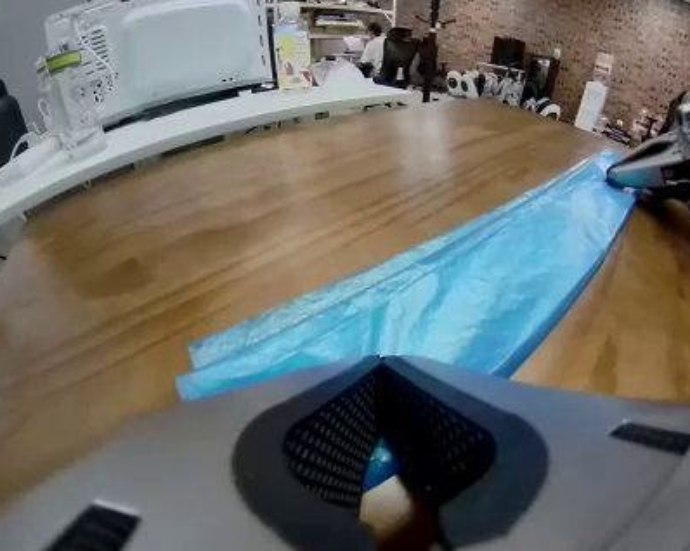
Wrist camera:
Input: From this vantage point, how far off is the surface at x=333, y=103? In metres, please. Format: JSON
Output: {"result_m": 0.392}
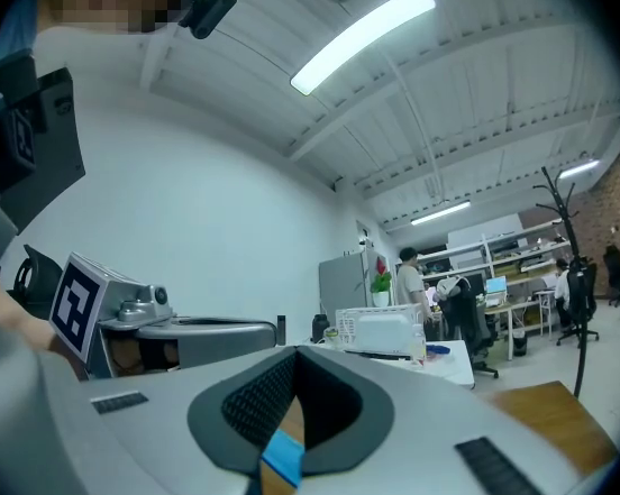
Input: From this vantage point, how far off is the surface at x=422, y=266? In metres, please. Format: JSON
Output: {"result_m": 3.375}
